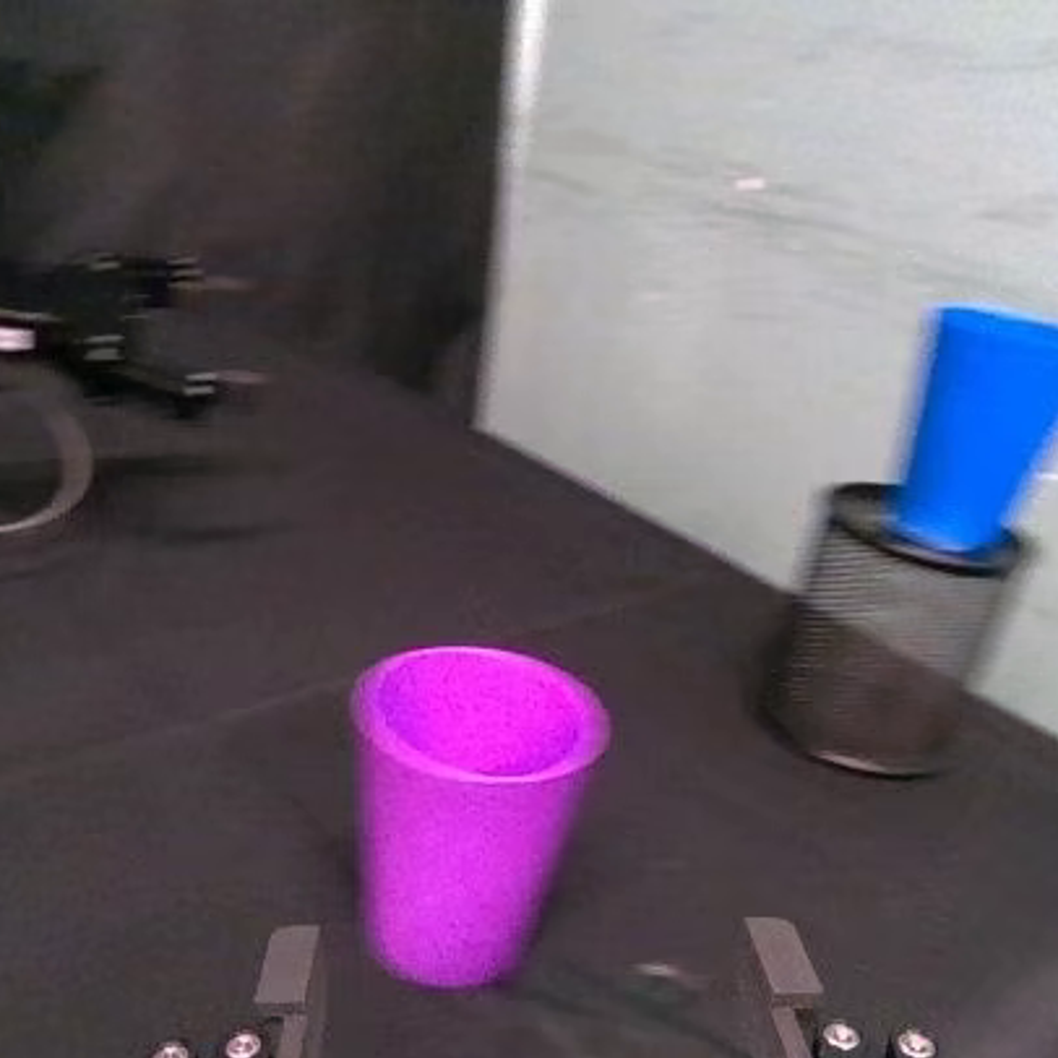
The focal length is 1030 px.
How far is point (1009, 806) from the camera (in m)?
0.413
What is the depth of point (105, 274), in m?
0.469
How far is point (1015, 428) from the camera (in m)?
0.374
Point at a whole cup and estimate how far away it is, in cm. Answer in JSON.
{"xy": [472, 809], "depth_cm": 25.0}
